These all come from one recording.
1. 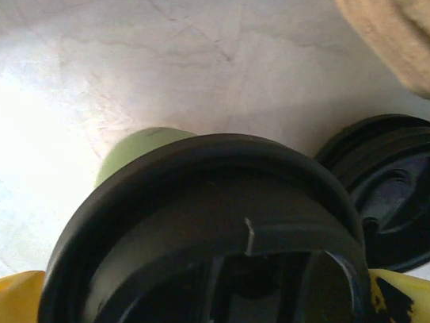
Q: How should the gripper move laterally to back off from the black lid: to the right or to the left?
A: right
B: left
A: B
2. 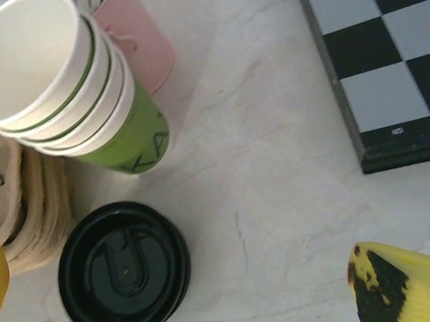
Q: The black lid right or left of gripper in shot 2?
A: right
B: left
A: B
